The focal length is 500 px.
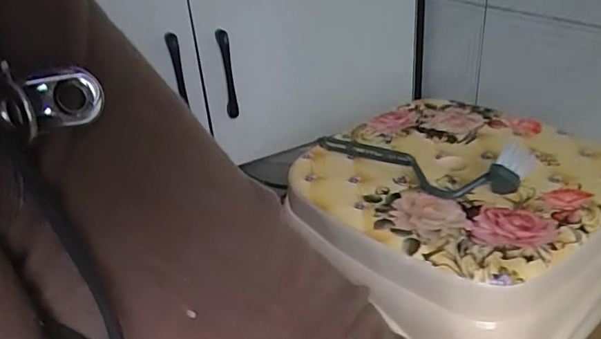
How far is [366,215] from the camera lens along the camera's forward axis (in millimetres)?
442

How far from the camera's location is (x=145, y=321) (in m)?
0.207

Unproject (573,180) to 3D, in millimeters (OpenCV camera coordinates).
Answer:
(246, 10, 452)

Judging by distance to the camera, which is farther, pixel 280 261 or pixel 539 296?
pixel 539 296

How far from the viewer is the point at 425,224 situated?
41.9 centimetres

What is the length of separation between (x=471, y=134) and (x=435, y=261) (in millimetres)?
221

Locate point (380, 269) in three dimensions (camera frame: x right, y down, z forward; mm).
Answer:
(68, 84, 424)

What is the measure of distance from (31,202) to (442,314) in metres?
0.318

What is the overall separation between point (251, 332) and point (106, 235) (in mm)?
79

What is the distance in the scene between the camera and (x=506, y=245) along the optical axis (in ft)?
1.263

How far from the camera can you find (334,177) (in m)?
0.500

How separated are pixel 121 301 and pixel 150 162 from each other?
0.186 ft

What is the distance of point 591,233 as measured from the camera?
0.393m

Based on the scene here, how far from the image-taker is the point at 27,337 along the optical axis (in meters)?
0.190

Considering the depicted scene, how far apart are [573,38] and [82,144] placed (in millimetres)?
652

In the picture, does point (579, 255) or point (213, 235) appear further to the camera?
point (579, 255)

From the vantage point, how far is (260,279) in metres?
0.232

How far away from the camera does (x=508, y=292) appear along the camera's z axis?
358 millimetres

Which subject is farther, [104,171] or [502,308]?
[502,308]

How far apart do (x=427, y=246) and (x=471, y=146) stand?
0.601 feet

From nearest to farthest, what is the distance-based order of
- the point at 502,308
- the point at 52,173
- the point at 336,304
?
the point at 52,173 < the point at 336,304 < the point at 502,308

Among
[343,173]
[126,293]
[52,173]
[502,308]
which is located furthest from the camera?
[343,173]

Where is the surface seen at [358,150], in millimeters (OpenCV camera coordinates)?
(62, -20, 534)
